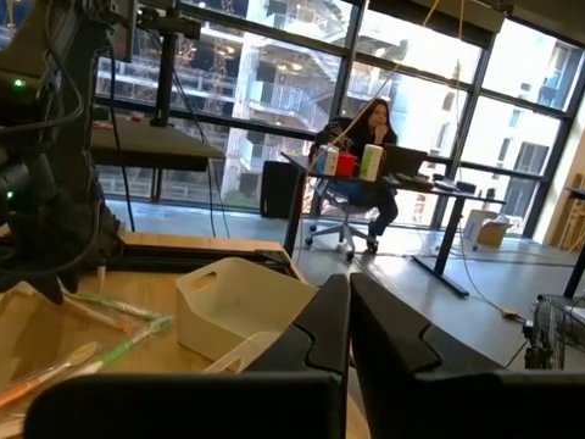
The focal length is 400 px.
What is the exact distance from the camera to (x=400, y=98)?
3807 mm

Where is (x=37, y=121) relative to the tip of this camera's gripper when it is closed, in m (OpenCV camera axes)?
(-0.272, -0.117, 0.300)

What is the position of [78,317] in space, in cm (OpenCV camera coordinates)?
(-28.0, 12.9, 53.4)

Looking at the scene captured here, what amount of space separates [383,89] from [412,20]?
65.2 cm

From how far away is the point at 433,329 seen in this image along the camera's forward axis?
2.74 inches

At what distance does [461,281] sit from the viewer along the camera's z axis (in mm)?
3259

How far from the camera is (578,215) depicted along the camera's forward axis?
450.1cm

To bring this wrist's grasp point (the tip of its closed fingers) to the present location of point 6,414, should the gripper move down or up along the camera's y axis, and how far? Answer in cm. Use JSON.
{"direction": "down", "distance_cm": 15.9}

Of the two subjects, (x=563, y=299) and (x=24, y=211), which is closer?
(x=24, y=211)

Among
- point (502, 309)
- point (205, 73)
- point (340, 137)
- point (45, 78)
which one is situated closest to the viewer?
point (45, 78)

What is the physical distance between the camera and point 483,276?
3456mm

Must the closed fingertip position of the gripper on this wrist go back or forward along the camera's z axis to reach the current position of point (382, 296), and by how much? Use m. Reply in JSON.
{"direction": "back", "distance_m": 0.022}

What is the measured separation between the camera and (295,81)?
11.666 feet

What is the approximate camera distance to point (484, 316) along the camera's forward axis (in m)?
2.720

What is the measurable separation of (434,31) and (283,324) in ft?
12.646

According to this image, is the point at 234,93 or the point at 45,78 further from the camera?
the point at 234,93

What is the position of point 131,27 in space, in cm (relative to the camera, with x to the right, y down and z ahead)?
(-38.1, -45.5, 95.1)

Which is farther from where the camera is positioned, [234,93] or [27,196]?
[234,93]

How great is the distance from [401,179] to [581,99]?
3239mm

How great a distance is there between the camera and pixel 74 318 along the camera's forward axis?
0.530m

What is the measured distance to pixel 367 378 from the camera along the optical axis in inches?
3.21

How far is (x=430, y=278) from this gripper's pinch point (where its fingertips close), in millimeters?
3358

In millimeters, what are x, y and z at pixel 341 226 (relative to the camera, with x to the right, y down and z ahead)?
(447, 59, 3505)

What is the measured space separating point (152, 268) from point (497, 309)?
2888mm

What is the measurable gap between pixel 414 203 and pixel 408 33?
5.449ft

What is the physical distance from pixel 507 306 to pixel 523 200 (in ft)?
7.449

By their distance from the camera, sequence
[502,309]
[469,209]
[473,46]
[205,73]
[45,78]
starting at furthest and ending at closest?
[469,209], [473,46], [205,73], [502,309], [45,78]
